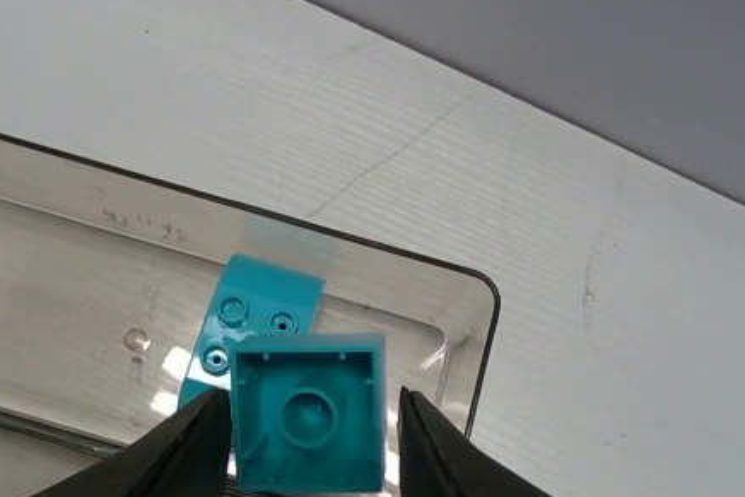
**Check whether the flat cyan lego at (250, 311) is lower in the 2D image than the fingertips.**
no

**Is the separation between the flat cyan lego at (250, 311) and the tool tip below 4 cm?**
no

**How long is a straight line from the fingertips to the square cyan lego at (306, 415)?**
1.3 cm

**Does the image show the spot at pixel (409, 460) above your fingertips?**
no

